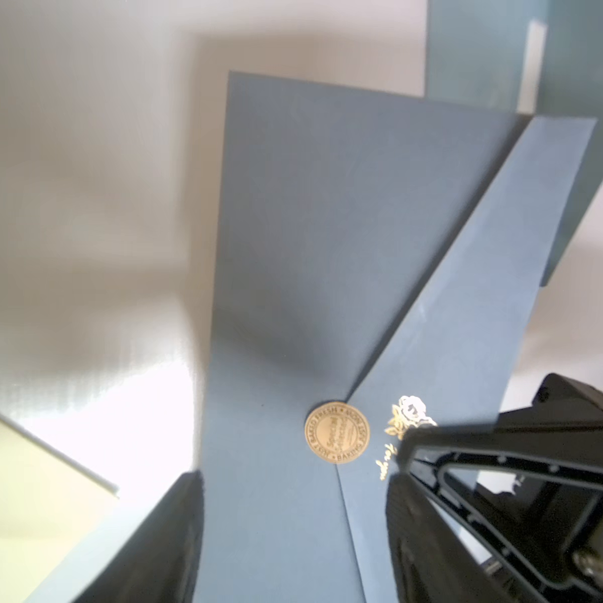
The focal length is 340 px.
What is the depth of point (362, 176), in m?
0.110
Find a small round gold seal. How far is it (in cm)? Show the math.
Location: (338, 433)
Opposite edges: (315, 454), (359, 410)
Apparent size = √((359 - 315)² + (454 - 410)²) = 62 px
Actual size ≈ 2.5 cm
Distance = focal length × actual size / apparent size = 340 × 2.5 / 62 = 13.7 cm
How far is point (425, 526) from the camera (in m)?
0.072
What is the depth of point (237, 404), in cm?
13.9
